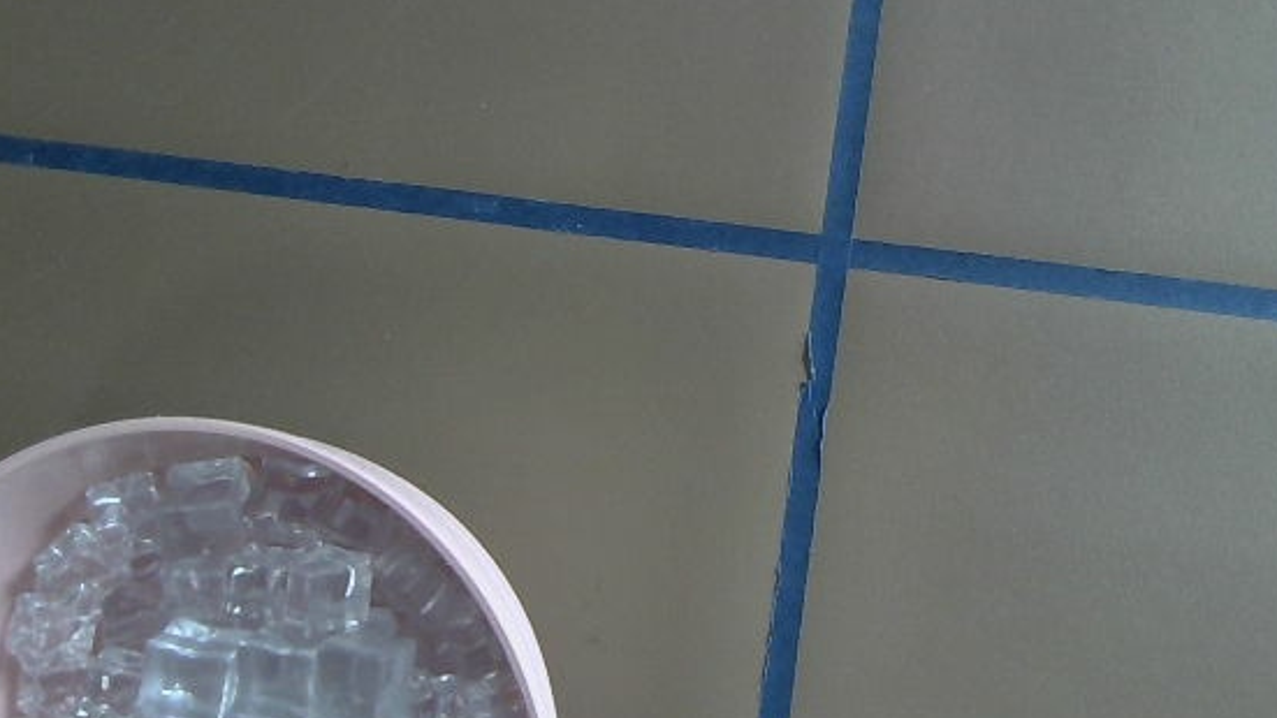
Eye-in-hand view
[request] open gripper how much for the ice at (327,580)?
[reply] 2.5 centimetres
[request] Give the depth of the ice at (327,580) relative to the camera.
[reply] 31.6 centimetres
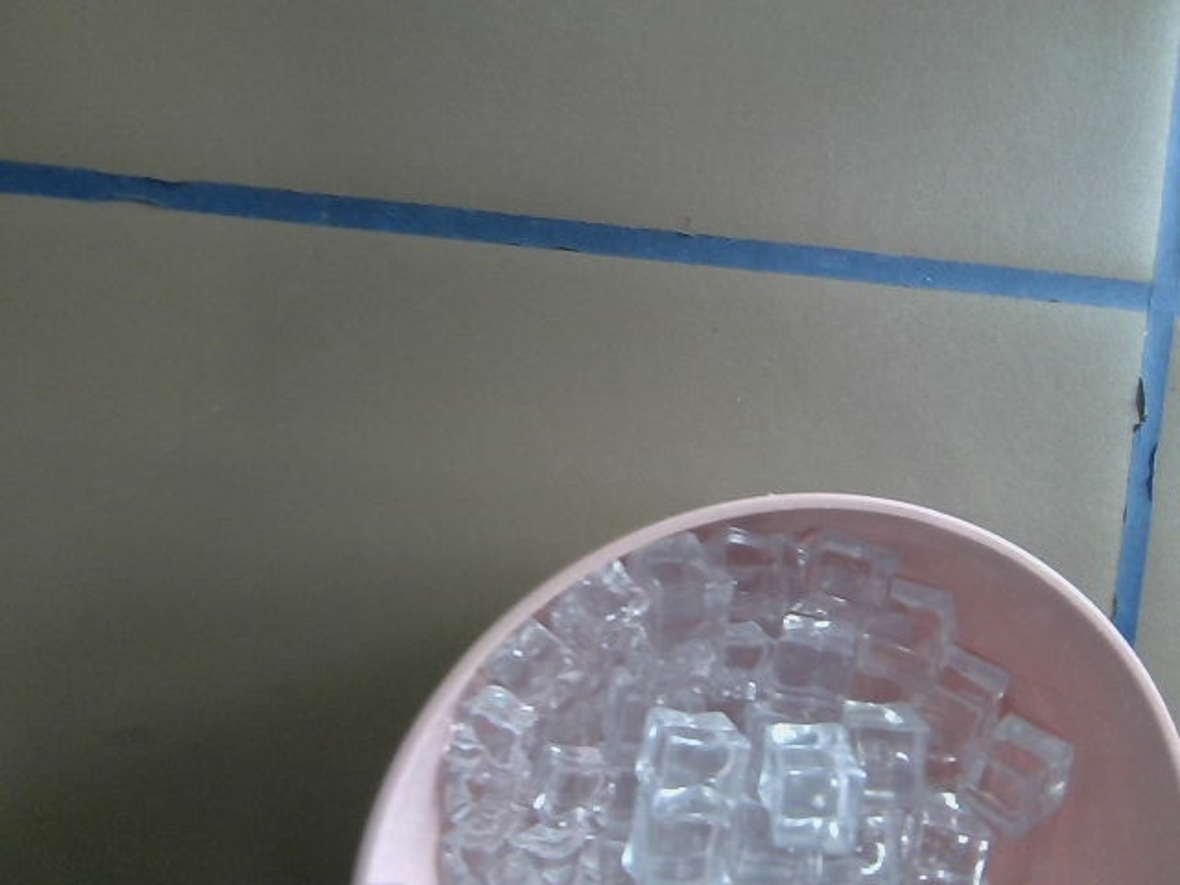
[request] Give the depth of the ice at (1018,775) relative to the camera.
[reply] 24.1 centimetres
